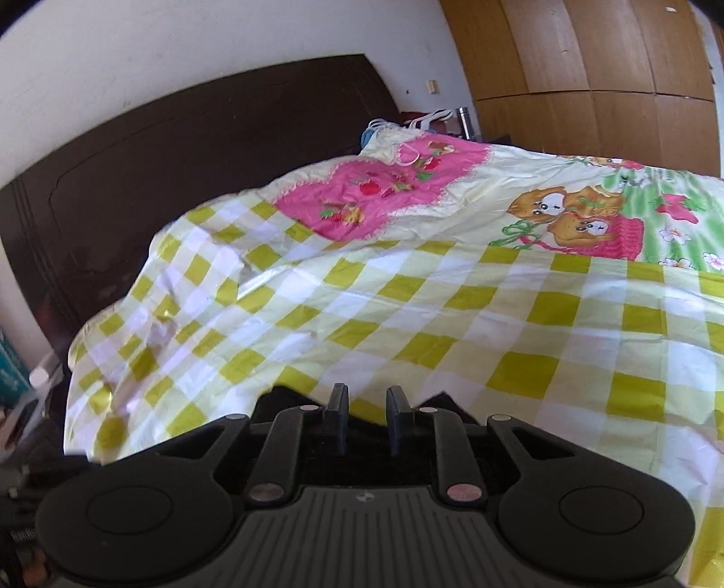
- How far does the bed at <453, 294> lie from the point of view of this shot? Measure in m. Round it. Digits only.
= 0.44
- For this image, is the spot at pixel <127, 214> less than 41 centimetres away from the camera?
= no
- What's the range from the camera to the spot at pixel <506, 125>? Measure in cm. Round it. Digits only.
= 190
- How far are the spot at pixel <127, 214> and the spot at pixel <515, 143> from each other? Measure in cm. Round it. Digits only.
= 226
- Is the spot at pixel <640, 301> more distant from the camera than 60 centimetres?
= no
